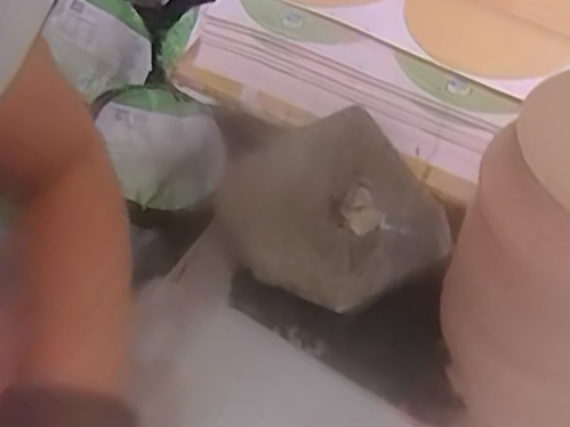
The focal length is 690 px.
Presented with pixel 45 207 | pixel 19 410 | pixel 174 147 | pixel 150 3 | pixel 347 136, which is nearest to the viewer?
pixel 19 410

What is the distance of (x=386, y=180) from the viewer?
0.542m

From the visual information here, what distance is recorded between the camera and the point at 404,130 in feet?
1.904

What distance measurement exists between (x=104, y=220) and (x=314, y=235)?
177 mm

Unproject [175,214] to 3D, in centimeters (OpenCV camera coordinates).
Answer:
(-11.9, 0.1, 75.2)

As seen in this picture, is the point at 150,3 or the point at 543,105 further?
the point at 150,3

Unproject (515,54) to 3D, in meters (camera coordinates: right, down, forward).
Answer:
(0.213, -0.147, 0.641)

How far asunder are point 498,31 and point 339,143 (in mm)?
200

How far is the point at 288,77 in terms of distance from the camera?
1.998 feet

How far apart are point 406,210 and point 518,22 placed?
0.224 meters

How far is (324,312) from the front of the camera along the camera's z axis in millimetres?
515

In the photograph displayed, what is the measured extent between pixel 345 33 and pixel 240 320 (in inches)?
10.50

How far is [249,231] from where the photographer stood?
20.66 inches

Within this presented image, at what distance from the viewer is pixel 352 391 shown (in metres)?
0.483

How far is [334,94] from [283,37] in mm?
70

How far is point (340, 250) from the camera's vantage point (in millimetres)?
513

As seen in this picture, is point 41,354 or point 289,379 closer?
point 41,354

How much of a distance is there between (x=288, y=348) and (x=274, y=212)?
10.4cm

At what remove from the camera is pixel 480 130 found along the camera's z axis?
55.4 centimetres

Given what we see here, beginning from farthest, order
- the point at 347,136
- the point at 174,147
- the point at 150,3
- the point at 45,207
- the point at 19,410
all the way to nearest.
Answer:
the point at 150,3
the point at 174,147
the point at 347,136
the point at 45,207
the point at 19,410

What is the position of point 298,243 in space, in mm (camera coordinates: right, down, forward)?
(10, 22, 513)

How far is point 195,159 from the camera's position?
2.505 ft

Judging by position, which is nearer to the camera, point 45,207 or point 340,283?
point 45,207
